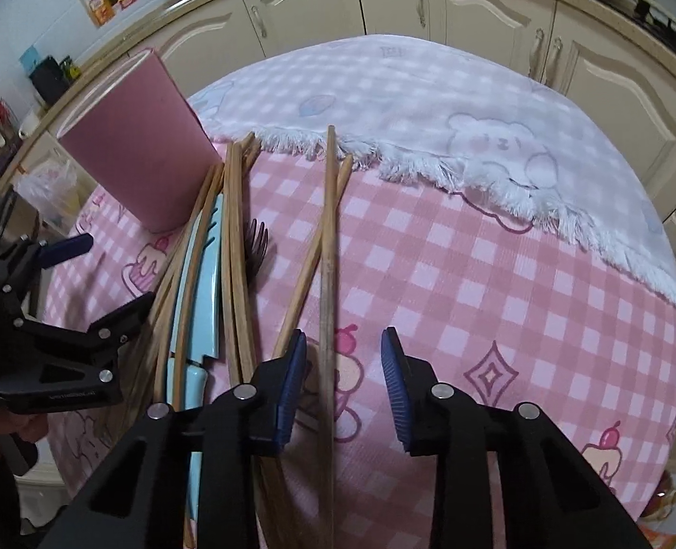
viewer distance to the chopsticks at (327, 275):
5.6 inches
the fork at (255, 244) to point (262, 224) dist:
0.5 inches
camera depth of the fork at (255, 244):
6.1 inches
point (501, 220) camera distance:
5.4 inches
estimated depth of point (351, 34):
35.1 inches
